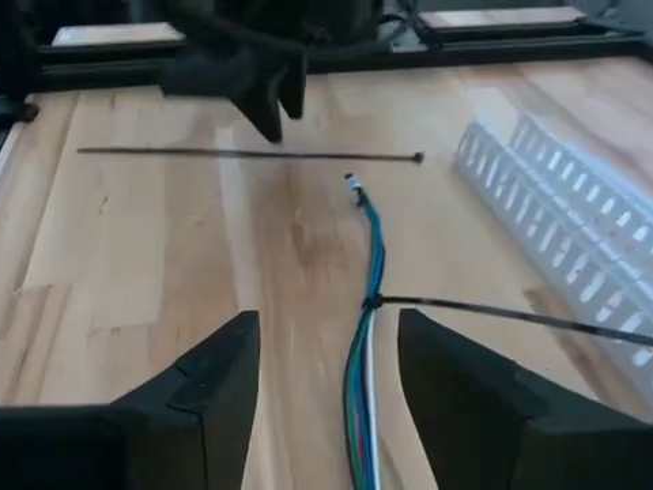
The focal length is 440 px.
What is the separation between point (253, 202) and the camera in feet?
1.09

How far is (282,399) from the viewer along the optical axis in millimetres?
224

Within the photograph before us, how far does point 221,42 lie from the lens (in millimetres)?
263

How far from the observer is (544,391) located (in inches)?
2.75

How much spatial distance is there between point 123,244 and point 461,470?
0.884 feet

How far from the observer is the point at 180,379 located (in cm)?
6.6

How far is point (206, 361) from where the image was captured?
0.07 meters

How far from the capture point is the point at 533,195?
0.982ft

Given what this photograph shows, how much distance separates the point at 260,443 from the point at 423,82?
42.0 centimetres

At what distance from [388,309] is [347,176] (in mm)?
132

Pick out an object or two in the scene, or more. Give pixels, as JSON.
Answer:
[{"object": "white slotted strip", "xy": [582, 217]}, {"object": "cables", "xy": [377, 259]}]

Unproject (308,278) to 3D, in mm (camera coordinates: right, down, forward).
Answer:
(-12, 21, 283)

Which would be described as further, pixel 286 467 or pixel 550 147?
pixel 550 147

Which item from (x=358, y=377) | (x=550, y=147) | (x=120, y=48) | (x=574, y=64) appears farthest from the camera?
(x=574, y=64)

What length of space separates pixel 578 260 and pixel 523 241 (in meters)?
0.05

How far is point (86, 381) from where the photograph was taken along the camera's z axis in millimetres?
219

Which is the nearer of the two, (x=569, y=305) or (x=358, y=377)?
(x=358, y=377)

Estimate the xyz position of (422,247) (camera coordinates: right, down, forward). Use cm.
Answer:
(6.5, 0.2, 31.2)
